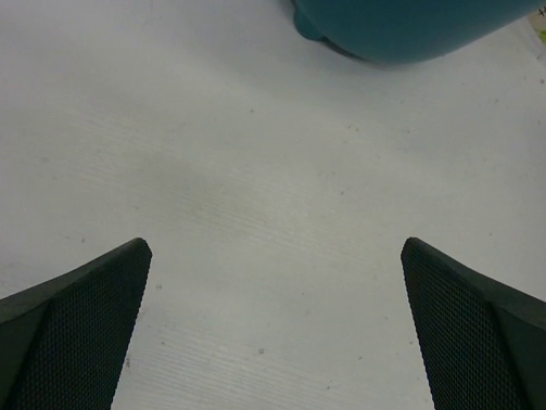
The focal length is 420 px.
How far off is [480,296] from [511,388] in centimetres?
2.4

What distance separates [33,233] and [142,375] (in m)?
0.124

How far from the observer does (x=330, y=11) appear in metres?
0.303

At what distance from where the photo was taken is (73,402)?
0.361 ft

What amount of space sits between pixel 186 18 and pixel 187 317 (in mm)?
230

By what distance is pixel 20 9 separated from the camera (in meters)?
0.301

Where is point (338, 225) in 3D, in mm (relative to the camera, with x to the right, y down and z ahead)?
(55, 17, 354)

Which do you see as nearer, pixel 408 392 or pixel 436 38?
pixel 436 38

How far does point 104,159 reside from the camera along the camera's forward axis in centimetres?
30.8

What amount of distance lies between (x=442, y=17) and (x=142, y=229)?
249 mm

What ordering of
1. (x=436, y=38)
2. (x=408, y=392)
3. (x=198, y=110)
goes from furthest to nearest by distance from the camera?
1. (x=408, y=392)
2. (x=198, y=110)
3. (x=436, y=38)

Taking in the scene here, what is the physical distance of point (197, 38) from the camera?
0.334 meters

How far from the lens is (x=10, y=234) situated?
0.288 metres

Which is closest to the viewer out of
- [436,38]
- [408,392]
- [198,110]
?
[436,38]

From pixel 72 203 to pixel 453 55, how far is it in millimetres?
363

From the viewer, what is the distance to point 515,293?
85 mm

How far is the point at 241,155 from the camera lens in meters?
0.336

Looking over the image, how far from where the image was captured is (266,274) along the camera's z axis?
1.094ft

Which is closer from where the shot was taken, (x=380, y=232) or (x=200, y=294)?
(x=200, y=294)

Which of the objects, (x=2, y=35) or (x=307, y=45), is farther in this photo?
(x=307, y=45)

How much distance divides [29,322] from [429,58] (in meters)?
0.338

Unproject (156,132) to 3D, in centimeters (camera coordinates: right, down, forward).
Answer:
(-8.6, -5.4, 31.9)

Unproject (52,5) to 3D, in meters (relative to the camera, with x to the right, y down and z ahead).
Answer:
(-0.158, -0.143, 0.307)
